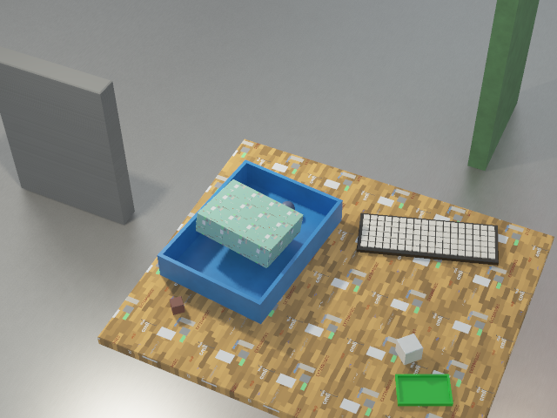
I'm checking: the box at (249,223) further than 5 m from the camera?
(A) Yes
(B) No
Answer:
(B)
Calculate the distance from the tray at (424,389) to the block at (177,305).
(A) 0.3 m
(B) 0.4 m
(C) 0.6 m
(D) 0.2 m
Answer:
(C)
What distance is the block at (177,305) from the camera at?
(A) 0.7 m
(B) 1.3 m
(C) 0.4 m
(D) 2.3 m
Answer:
(D)
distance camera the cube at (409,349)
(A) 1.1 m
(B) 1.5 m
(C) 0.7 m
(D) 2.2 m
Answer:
(D)
